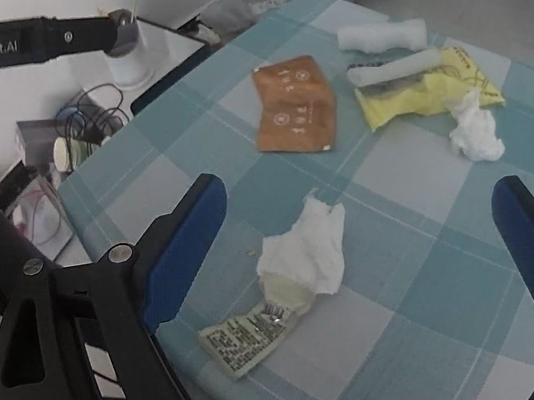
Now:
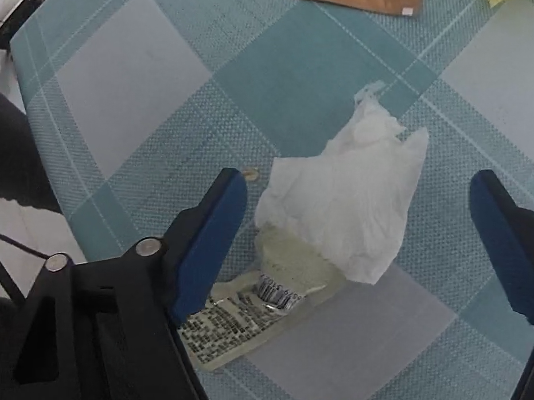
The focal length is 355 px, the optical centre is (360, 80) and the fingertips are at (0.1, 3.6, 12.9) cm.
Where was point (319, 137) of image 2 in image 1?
[287, 224]
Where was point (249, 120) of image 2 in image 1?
[246, 222]
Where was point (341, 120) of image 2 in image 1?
[297, 213]
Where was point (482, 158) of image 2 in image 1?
[387, 218]
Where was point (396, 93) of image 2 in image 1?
[327, 193]
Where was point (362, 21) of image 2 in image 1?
[301, 158]
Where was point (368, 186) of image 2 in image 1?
[316, 239]
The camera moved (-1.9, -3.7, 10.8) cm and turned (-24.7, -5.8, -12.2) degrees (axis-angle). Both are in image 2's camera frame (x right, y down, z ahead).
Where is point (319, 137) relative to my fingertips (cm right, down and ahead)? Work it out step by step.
Same point in image 1: (287, 224)
Lens distortion: too large to triangulate
Depth by eye ≈ 14.1 cm
Right of the camera = (x - centre x) × depth / focal length = (319 - 360) × 14.1 / 355 = -1.6 cm
Down from the camera = (y - centre y) × depth / focal length = (137 - 80) × 14.1 / 355 = 2.3 cm
From the fingertips = (right, down, depth) - fingertips = (-1.6, 2.3, 14.1) - (0.1, 3.6, 12.9) = (-1.7, -1.3, 1.2) cm
Between the fingers? maybe
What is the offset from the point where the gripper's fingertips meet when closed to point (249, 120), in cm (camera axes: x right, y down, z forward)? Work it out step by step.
Same point in image 1: (246, 222)
Lens distortion: too large to triangulate
Depth by eye ≈ 14.2 cm
Right of the camera ≈ -4.6 cm
Down from the camera ≈ 1.7 cm
From the fingertips = (right, down, depth) - fingertips = (-4.6, 1.7, 14.2) - (0.1, 3.6, 12.9) = (-4.7, -1.9, 1.3) cm
Between the fingers? no
